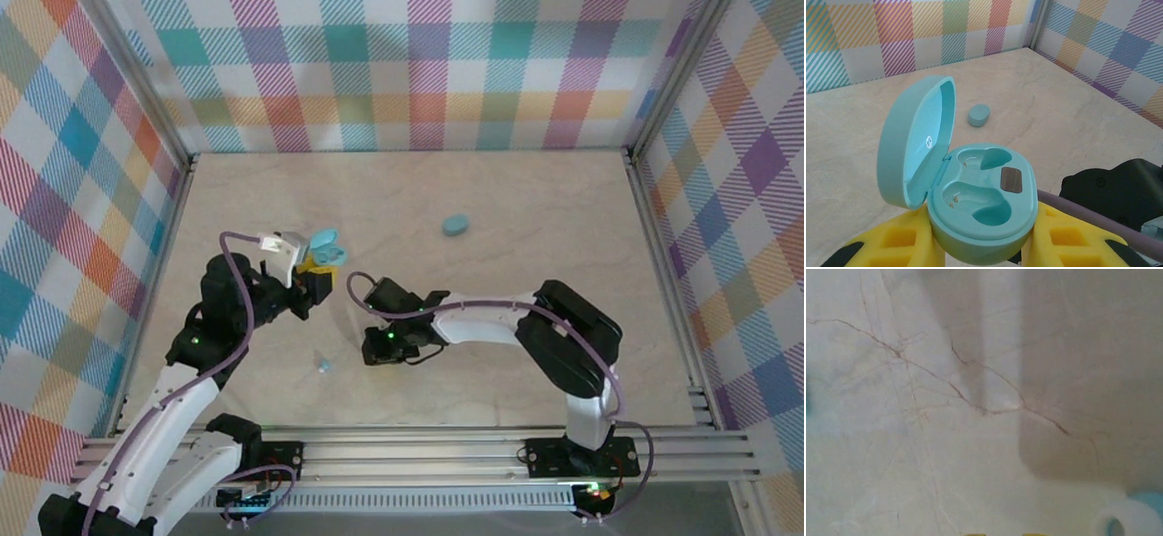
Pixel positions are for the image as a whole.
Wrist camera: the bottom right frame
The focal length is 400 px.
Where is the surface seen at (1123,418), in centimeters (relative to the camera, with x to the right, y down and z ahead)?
(2.9, 0.3, 8.1)

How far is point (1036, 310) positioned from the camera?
0.280 ft

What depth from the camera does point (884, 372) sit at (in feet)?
0.38

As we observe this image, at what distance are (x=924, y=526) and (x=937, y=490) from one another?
0.02 meters

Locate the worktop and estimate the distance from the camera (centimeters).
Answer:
(1083, 311), 8.0 centimeters

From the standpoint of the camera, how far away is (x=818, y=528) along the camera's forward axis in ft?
0.52

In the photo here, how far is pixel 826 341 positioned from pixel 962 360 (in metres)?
0.05

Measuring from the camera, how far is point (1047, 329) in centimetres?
8.5

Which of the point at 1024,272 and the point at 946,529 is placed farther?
the point at 946,529

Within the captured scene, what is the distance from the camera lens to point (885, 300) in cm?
10.8

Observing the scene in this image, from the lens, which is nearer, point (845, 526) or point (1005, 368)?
point (1005, 368)

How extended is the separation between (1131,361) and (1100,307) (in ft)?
0.04

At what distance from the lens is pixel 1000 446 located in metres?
0.10

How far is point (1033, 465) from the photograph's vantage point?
96 millimetres

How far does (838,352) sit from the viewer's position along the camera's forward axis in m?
0.12

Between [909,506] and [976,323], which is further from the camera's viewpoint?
[909,506]

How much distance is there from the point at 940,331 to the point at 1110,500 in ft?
0.19

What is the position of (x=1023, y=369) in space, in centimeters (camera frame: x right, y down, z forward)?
(0.9, -0.7, 9.1)
